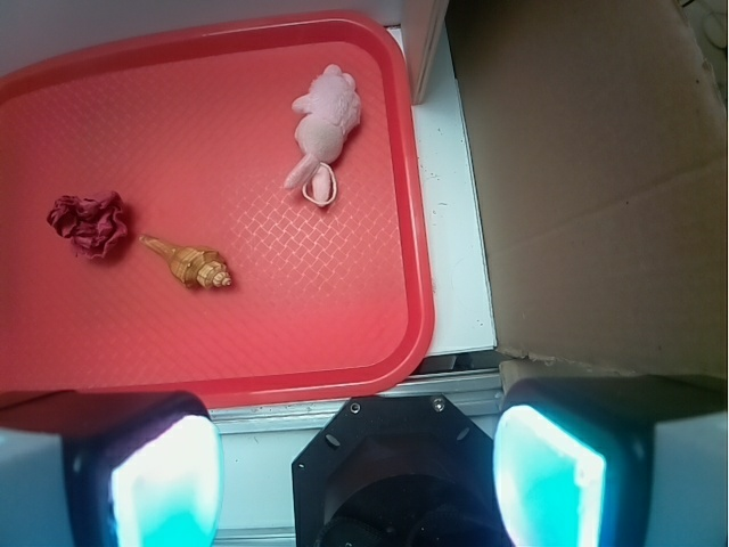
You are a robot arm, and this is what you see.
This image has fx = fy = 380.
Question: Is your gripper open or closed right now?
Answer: My gripper is open, with its two fingers spread apart.

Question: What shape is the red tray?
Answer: It looks like a rectangle with rounded corners.

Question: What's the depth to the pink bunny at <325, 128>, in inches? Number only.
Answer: 10.9

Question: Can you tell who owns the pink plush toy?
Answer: No, I can't tell.

